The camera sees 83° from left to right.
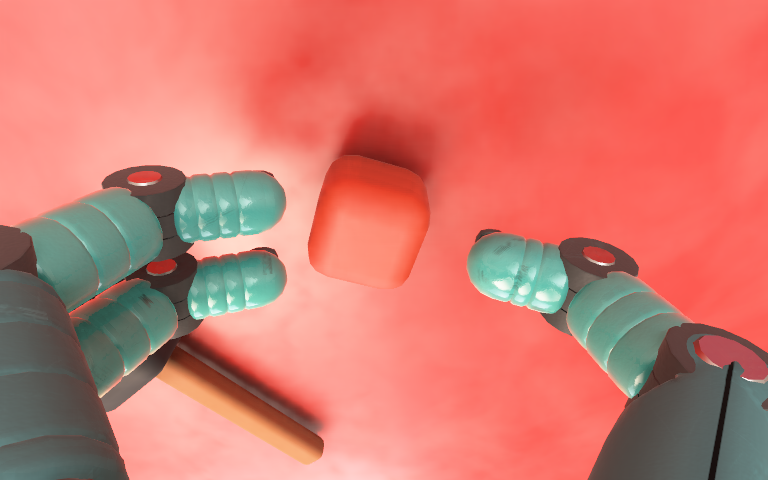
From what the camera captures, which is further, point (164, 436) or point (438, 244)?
point (164, 436)

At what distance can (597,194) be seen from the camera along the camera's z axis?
0.157m

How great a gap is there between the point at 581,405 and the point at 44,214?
0.761ft

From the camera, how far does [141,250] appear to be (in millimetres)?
85

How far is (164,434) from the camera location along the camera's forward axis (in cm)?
23.5

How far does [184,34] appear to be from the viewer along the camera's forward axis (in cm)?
13.0

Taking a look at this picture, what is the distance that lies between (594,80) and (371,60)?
2.77 inches

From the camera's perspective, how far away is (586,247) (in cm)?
10.6

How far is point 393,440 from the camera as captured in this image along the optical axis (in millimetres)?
236

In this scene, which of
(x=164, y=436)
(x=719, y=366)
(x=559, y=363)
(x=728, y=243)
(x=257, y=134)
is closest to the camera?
(x=719, y=366)

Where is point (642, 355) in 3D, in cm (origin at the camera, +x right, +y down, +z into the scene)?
(4.9, 2.2, 8.3)

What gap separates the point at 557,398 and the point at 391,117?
164mm

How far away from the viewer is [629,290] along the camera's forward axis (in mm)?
92

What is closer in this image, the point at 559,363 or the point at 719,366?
the point at 719,366

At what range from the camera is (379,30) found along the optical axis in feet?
0.424

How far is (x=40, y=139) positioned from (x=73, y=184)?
0.017 meters

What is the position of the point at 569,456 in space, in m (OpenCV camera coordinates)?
(0.104, 0.121, 0.243)

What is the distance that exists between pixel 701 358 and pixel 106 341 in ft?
0.363

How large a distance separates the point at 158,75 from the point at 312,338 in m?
0.120

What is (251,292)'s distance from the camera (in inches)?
4.31

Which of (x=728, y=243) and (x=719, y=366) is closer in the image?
(x=719, y=366)

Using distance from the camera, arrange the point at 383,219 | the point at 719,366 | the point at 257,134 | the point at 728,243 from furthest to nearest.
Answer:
1. the point at 728,243
2. the point at 257,134
3. the point at 383,219
4. the point at 719,366

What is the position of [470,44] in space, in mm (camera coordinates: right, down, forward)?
(26, -59, 131)
